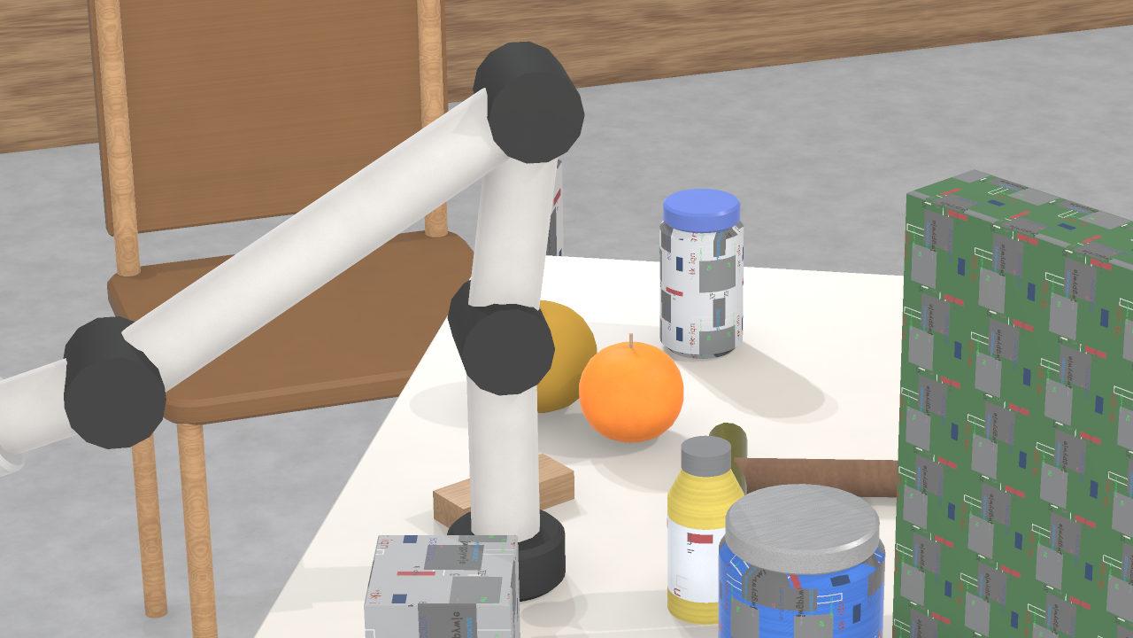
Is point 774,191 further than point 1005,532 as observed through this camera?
Yes

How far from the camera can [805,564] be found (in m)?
1.481

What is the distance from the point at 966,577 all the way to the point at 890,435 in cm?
33.6

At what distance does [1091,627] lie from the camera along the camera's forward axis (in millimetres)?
1560

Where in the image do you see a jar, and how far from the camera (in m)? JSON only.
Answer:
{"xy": [701, 273], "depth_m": 2.049}

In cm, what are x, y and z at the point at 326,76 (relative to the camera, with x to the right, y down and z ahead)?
(-28.5, -28.7, 336.9)

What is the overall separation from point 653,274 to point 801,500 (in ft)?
2.355

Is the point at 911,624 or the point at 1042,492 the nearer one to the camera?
the point at 1042,492

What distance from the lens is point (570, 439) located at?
195.8cm

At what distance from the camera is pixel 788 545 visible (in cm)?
148.5

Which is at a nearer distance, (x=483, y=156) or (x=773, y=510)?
(x=773, y=510)

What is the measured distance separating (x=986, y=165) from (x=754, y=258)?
61.6 centimetres

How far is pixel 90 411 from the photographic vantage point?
61.81 inches

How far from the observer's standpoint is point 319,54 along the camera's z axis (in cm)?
335.7

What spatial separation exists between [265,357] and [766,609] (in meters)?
1.710

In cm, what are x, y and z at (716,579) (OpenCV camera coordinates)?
(9.0, 15.6, 170.1)

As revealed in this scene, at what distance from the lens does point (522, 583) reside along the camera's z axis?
1733 millimetres

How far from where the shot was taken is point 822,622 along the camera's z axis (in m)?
1.491
